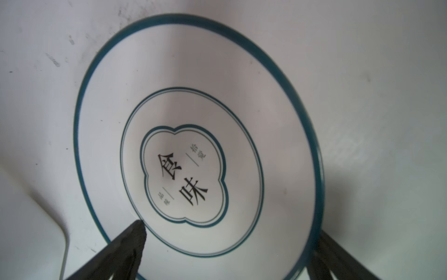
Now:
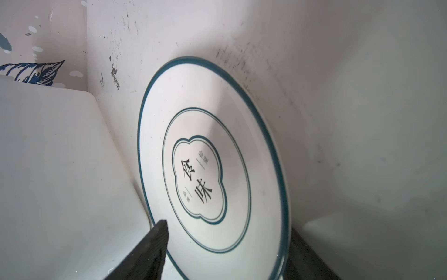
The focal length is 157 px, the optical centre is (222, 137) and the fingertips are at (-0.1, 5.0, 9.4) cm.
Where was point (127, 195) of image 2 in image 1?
[25, 209]
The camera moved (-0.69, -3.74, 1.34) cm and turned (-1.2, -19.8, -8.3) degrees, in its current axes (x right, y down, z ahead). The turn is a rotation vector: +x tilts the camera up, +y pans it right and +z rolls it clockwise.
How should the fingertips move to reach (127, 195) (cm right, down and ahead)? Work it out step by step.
Match in image 1: (25, 209)
Lens distortion: small
Without the rotation = (25, 209) rotated by (1.2, 19.8, 8.3) degrees = (121, 168)
Parallax in y = 168 - 195 = -27 px
Pixels from centre = 168 - 137 = 31 px
Depth = (focal length * move down - pixels from centre * move ahead) / parallax = (157 * (-3.74) - 31 * 1.34) / (-27) = (-587.18 - 41.54) / (-27) = -628.72 / (-27) = 23.3 cm
Right of the camera ≈ -14.2 cm
Down from the camera ≈ 8.0 cm
Offset = (right, down, depth) - fingertips = (-14.2, 8.0, 23.3) - (-0.1, 5.0, 9.4) = (-14.1, 3.0, 13.9) cm
Between the fingers? no
